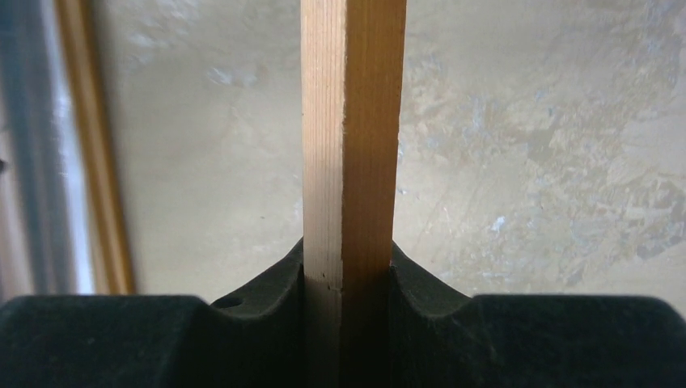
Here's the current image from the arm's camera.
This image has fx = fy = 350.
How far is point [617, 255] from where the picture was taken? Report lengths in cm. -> 33.1 centimeters
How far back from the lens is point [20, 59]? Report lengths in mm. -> 301 millimeters
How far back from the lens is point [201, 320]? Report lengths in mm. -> 39 millimeters
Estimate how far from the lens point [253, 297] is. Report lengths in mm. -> 77 millimeters
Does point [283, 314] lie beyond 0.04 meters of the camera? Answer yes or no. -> Yes
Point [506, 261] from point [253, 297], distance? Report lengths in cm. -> 31.5 centimeters
